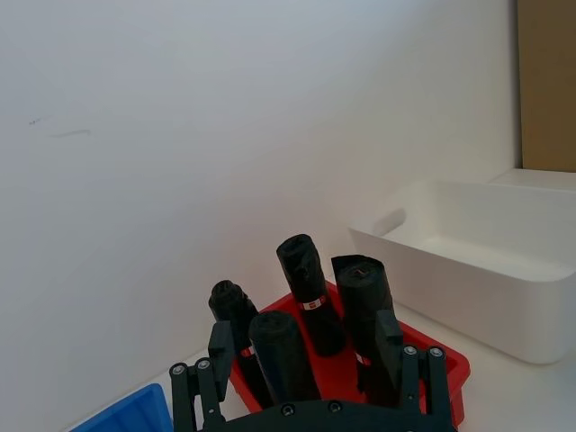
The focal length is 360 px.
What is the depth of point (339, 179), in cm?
61.1
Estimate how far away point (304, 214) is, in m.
0.59
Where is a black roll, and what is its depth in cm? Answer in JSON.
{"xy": [299, 256], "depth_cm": 39.5}
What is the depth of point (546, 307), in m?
0.32
